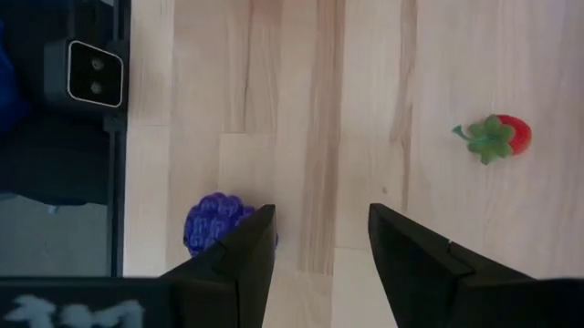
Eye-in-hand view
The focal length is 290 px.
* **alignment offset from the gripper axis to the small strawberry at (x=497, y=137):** 11 centimetres right, 1 centimetre up.
